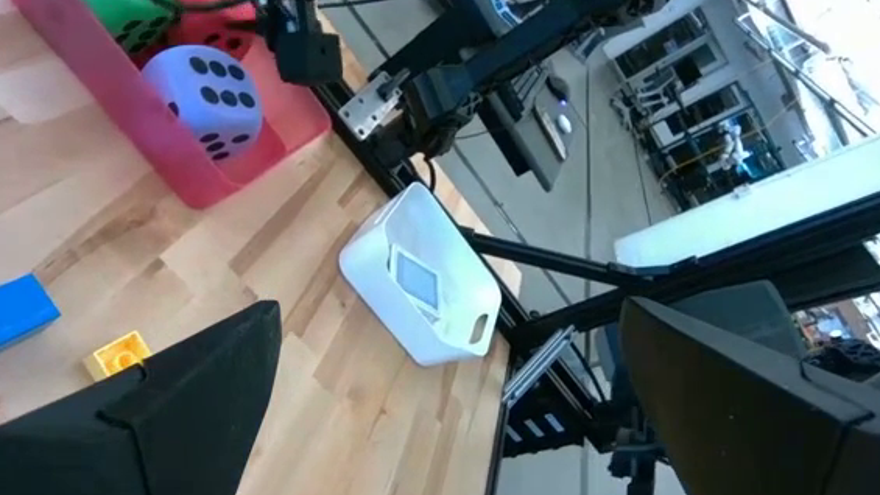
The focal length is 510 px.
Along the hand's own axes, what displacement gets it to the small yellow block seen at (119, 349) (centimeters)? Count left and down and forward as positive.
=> (20.9, 13.8, 19.6)
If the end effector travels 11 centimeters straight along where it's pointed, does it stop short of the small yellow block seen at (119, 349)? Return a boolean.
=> true
